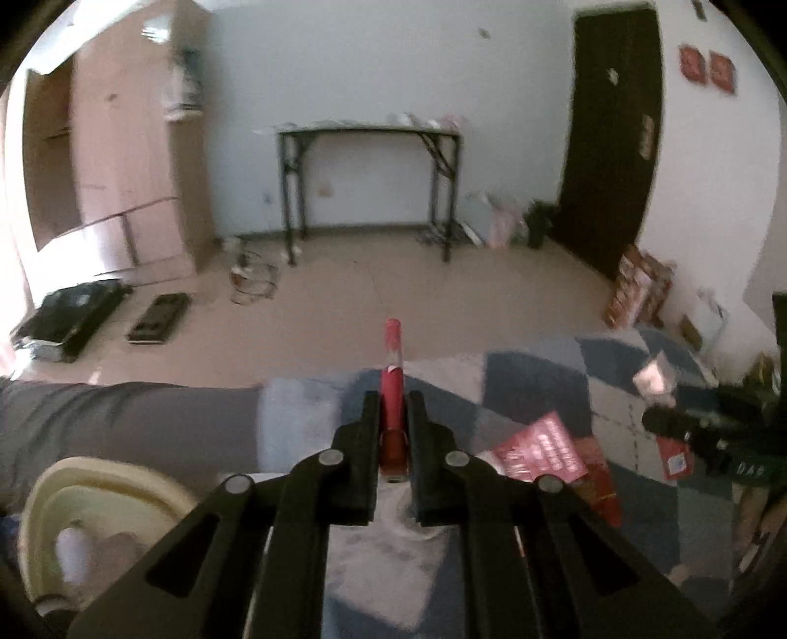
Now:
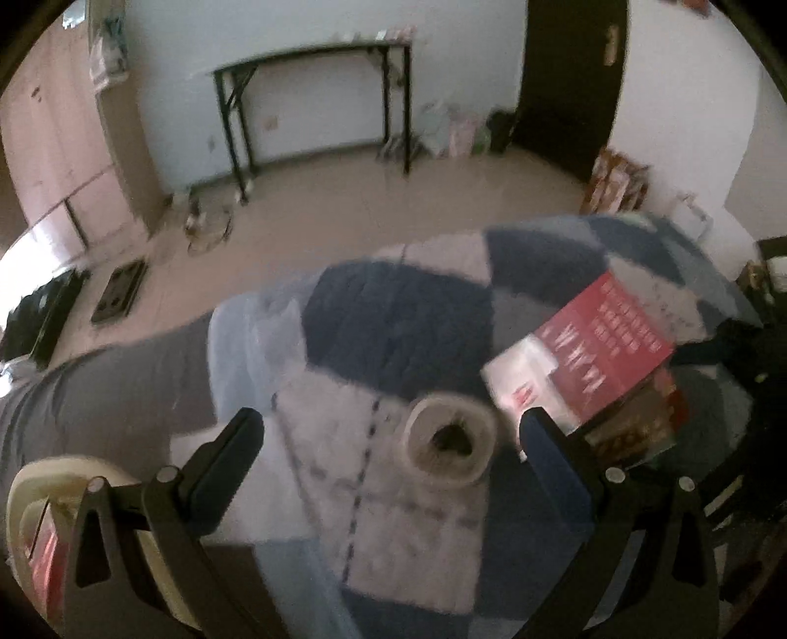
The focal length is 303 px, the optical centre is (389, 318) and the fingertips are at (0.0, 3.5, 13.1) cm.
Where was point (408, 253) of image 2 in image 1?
[423, 370]
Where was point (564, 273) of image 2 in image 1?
[542, 397]
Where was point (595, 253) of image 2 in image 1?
[576, 378]
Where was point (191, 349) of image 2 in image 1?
[243, 411]
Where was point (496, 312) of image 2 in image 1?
[477, 426]
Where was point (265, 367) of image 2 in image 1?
[302, 441]
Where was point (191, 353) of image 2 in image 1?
[243, 415]
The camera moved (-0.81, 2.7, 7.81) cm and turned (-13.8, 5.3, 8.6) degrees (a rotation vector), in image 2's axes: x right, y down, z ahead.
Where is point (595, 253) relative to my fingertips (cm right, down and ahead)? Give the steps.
Same point in image 1: (576, 378)
Lens distortion: too large to triangulate
Depth ≈ 24.6 cm
Right of the camera ≈ 20.5 cm
Down from the camera ≈ -6.5 cm
From the fingertips = (right, down, depth) - fingertips = (20.5, -6.5, 24.6) - (0.0, 3.5, 13.1) = (20.5, -10.0, 11.5) cm
If I closed now, would that point be between the fingertips? no
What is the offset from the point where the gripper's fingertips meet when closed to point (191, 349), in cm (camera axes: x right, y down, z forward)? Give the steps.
Same point in image 1: (243, 411)
Lens distortion: too large to triangulate
Depth ≈ 18.7 cm
Right of the camera ≈ -14.6 cm
Down from the camera ≈ 2.3 cm
From the fingertips = (right, down, depth) - fingertips = (-14.6, 2.3, 18.7) - (0.0, 3.5, 13.1) = (-14.6, -1.2, 5.6) cm
If I closed now, would that point be between the fingertips? no
